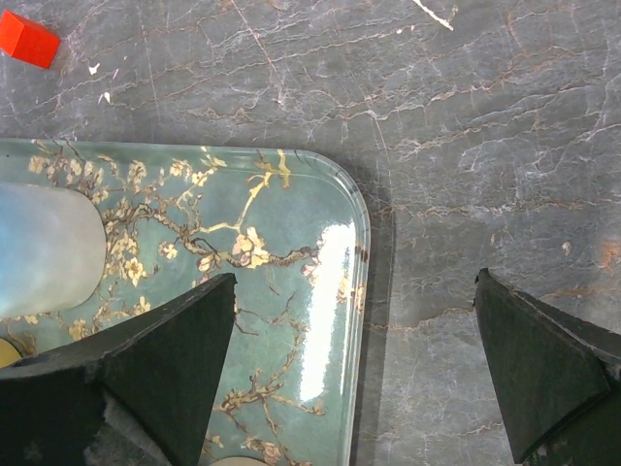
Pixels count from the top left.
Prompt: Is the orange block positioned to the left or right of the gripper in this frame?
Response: Left

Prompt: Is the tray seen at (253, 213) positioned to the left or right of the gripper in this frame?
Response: Left

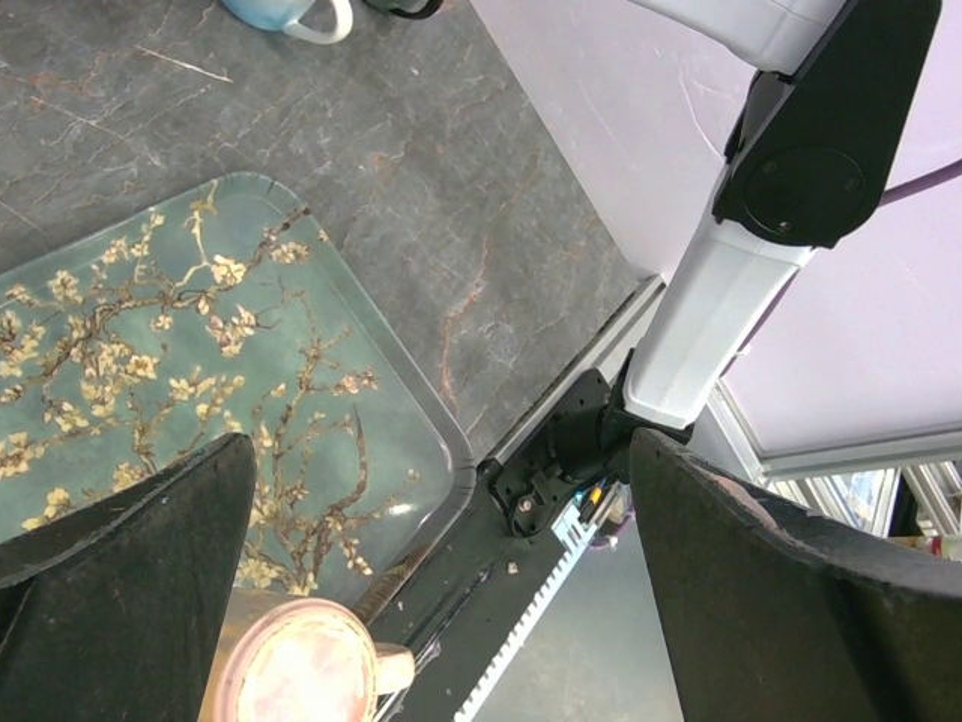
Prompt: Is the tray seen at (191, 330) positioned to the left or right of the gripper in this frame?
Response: Left

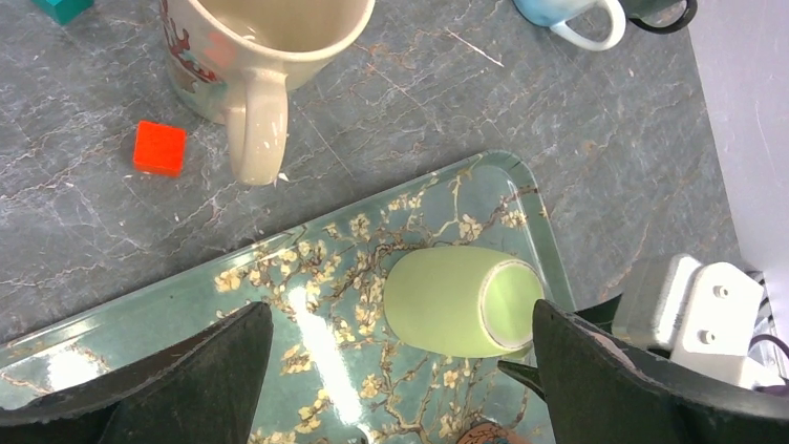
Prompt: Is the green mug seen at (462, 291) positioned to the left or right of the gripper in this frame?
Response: Right

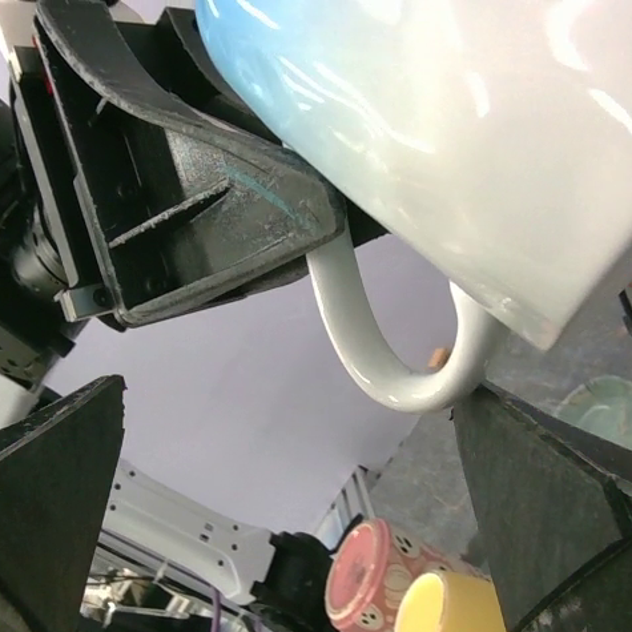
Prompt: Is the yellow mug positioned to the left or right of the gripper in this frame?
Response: Right

